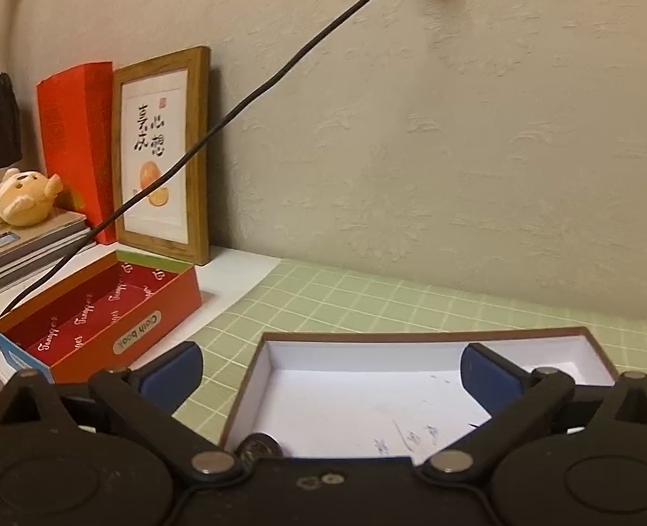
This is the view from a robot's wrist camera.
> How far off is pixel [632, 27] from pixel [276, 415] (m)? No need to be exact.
~0.57 m
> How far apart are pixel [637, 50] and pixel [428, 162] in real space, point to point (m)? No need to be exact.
~0.31 m
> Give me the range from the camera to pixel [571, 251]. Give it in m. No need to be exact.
~0.45 m
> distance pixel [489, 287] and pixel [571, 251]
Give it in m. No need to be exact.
~0.12 m
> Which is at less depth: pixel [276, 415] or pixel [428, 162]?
Pixel [276, 415]
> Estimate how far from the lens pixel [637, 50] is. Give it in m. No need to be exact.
~0.31 m
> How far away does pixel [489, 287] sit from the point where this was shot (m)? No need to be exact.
~0.52 m
